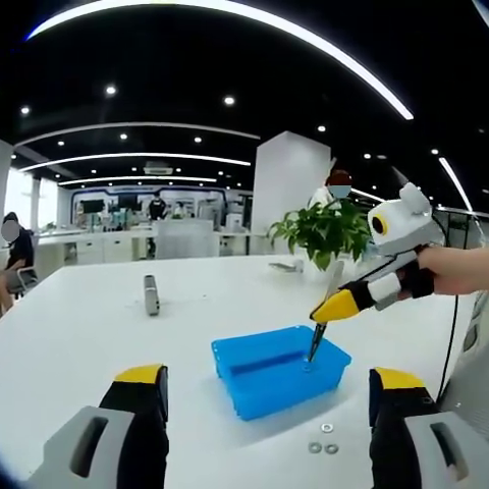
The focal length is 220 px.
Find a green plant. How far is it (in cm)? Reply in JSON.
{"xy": [332, 229], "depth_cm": 72.2}
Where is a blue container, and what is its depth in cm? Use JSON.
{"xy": [264, 369], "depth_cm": 31.0}
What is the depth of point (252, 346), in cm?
31.4
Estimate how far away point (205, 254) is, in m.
1.739
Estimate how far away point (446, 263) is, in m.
0.182
